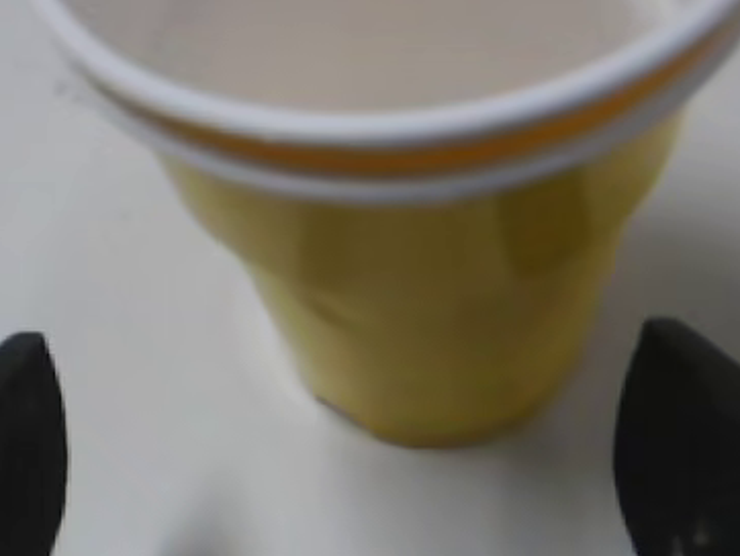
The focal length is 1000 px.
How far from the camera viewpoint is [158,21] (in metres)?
0.11

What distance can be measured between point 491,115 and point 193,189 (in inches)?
1.15

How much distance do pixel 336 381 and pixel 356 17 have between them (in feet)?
0.16

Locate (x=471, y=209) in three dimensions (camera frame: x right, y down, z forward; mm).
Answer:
(8, -5, 79)

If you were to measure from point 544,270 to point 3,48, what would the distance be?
0.474ft

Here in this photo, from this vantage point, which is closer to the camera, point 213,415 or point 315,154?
point 315,154

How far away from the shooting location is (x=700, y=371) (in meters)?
0.11

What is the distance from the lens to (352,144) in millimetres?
72

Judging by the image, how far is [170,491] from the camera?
5.79 inches

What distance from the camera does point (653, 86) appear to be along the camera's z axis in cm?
7.7

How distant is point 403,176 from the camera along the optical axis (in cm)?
7.4

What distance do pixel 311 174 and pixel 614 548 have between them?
84mm

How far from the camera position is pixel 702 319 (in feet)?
0.50

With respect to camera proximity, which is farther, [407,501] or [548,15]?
[407,501]

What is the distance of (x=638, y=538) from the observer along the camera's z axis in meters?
0.12

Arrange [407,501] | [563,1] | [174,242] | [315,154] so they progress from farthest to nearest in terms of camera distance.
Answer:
1. [174,242]
2. [407,501]
3. [563,1]
4. [315,154]

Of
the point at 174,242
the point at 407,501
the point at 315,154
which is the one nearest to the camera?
the point at 315,154

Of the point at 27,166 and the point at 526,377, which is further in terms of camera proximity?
the point at 27,166

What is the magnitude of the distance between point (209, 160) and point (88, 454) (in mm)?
86

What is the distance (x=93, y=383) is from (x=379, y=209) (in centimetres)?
9.3

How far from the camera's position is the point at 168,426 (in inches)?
6.01

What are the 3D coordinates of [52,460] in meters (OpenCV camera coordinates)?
(-0.037, 0.021, 0.118)

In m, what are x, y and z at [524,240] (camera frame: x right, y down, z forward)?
(0.014, -0.003, 0.088)
